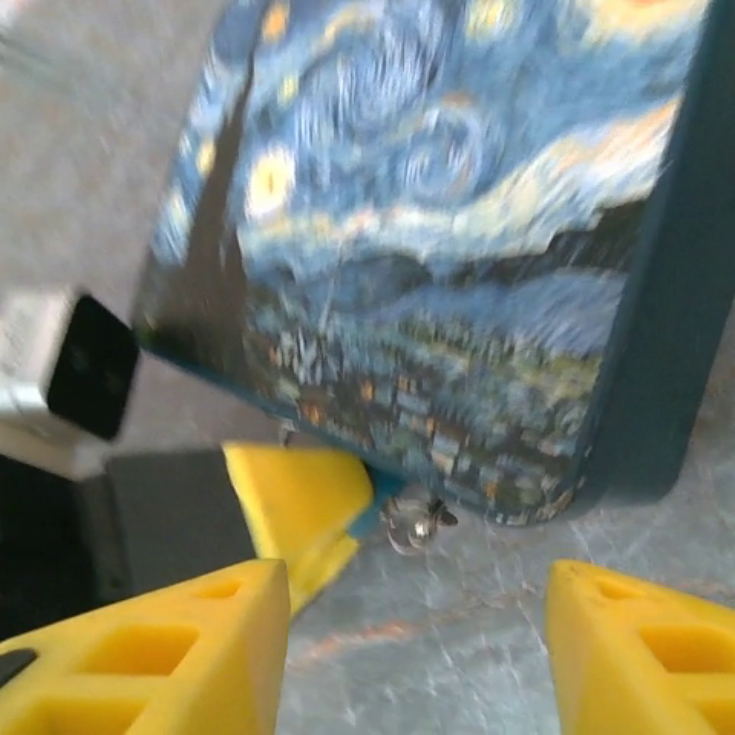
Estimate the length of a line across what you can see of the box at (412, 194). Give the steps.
True span ≈ 18.1 cm
Endpoints: (186, 125), (732, 293)
Span in pixels = √((732 − 186)² + (293 − 125)²) = 571 px
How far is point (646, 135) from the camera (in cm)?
10.8
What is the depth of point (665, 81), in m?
0.107
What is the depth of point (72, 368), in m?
0.181
